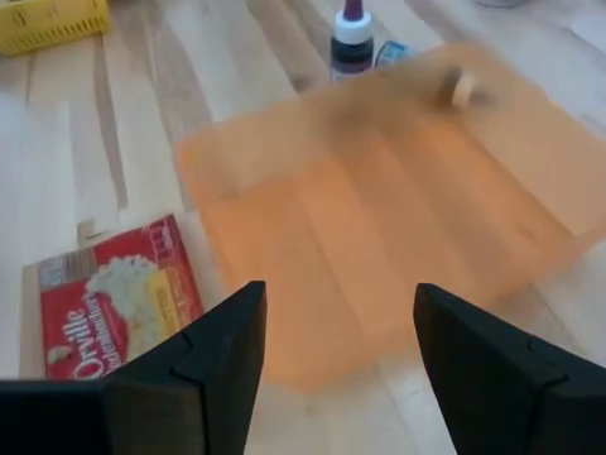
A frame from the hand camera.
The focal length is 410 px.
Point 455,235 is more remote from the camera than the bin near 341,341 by forty millimetres.
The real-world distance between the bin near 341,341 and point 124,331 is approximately one hundred forty-two millimetres.
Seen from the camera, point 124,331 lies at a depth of two hundred sixty-five millimetres.
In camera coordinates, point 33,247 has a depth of three hundred twenty-four millimetres.
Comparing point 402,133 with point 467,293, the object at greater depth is point 402,133.
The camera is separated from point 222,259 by three hundred five millimetres.
